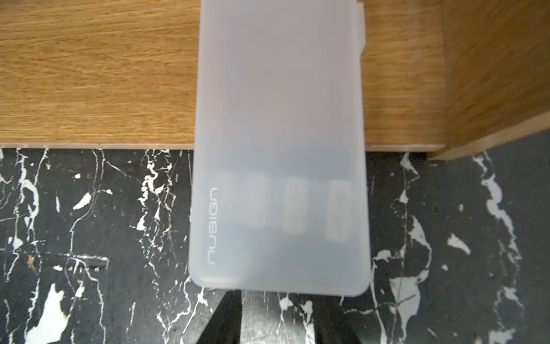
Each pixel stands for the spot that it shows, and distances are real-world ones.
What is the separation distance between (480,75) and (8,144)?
266 mm

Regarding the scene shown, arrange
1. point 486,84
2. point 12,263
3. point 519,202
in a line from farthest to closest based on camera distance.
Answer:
point 12,263 → point 519,202 → point 486,84

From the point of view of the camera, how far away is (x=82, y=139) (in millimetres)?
146

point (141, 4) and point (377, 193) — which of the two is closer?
point (377, 193)

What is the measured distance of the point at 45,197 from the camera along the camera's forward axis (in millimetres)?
172

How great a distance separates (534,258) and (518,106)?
9.4 cm

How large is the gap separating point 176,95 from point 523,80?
0.490ft

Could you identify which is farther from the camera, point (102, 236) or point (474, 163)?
point (102, 236)

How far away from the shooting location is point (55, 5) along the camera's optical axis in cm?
16.5

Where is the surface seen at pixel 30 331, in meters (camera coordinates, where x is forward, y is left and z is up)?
(0.160, 0.165, -0.101)

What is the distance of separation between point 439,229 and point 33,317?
26.2 cm

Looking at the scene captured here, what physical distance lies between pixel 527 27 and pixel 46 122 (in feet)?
0.780

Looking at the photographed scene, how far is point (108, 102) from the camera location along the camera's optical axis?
0.481 feet

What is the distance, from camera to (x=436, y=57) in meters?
0.110

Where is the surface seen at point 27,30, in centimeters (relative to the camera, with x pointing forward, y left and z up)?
(16.6, 17.6, 9.4)

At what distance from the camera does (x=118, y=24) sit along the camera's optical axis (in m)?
0.153

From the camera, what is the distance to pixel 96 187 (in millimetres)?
165

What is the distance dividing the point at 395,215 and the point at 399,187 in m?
0.014

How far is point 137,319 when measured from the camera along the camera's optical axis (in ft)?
0.484

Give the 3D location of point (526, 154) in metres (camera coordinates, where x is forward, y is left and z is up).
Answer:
(0.121, -0.130, 0.008)

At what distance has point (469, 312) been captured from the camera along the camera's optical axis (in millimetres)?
117

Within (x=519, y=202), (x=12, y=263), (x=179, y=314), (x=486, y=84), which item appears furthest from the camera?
(x=12, y=263)

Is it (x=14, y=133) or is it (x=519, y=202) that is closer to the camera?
(x=519, y=202)
